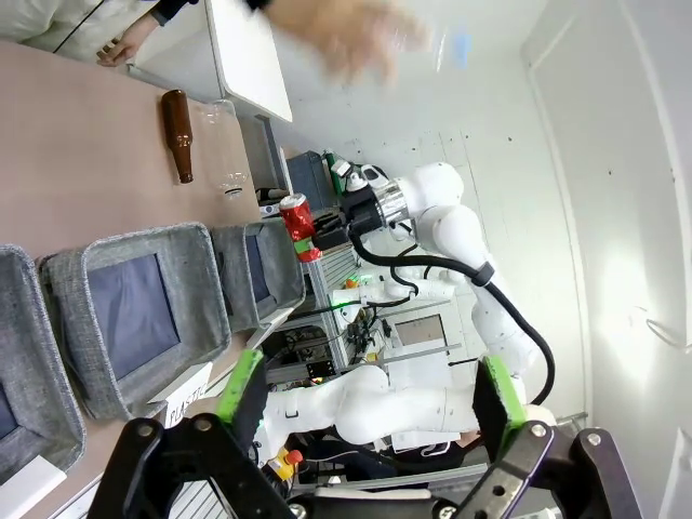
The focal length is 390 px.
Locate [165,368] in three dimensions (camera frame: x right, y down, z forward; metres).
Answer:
(-0.288, 0.164, 0.568)

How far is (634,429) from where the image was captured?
2.445 metres

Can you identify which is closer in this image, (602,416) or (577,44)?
(577,44)

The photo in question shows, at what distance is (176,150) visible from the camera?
69.1 centimetres

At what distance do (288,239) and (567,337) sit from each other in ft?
12.078

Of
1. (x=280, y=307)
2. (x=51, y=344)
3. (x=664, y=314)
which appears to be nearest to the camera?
(x=51, y=344)

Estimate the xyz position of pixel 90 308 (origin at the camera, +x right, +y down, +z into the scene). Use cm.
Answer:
(-27.5, 4.7, 35.9)

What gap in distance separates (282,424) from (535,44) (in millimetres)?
3461

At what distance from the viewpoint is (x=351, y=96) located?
3633 millimetres

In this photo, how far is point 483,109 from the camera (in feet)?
11.115

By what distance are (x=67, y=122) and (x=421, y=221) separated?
648 mm

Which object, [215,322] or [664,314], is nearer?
[215,322]

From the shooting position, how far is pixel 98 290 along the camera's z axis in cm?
47.8

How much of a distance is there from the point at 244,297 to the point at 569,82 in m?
2.948

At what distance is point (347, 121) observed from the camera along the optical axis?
3696mm

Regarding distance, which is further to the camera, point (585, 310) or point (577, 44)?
point (585, 310)

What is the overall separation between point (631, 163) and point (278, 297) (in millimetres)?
2302

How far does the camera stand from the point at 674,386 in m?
1.809

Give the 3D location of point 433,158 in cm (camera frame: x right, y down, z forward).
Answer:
(83.3, -102.2, 360.0)

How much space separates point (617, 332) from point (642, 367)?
47.0 centimetres

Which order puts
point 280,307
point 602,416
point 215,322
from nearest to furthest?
point 215,322, point 280,307, point 602,416

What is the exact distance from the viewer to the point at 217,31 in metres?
1.027

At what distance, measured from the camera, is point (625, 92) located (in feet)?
5.720
